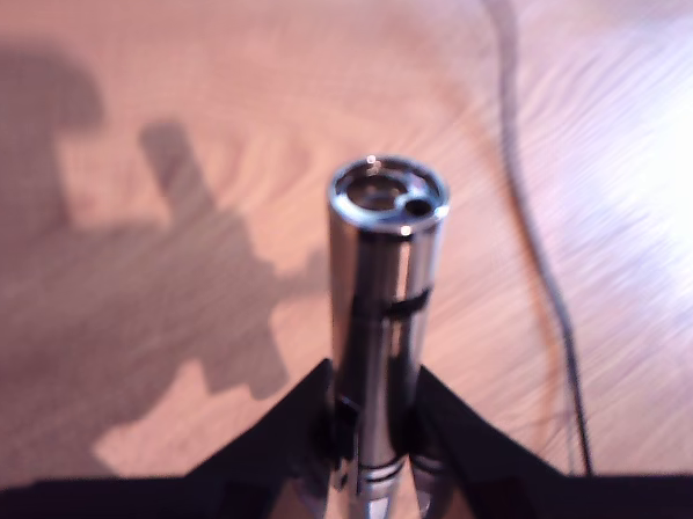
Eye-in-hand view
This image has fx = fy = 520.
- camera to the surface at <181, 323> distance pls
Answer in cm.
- 19.2 cm
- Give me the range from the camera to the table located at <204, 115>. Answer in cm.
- 20.2 cm
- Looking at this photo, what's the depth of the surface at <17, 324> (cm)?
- 16.8 cm
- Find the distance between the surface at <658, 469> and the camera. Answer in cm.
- 32.7 cm
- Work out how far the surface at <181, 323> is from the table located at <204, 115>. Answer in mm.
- 80 mm
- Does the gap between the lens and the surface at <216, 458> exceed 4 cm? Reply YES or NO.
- YES
